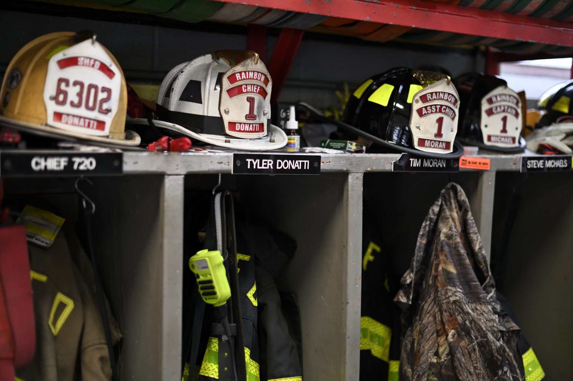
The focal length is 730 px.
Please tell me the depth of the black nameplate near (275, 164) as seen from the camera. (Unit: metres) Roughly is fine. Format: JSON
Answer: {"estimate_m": 1.29}
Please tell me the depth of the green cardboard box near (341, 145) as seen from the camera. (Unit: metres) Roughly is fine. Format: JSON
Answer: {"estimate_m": 1.52}
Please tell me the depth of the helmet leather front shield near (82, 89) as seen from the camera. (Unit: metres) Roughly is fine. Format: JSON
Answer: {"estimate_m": 1.16}
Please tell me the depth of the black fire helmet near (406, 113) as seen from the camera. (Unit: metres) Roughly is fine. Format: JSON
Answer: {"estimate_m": 1.51}
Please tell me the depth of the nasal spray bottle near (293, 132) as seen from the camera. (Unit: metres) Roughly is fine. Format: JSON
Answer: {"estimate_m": 1.45}
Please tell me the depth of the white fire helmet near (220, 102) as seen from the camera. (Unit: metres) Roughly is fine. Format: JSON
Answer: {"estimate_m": 1.35}
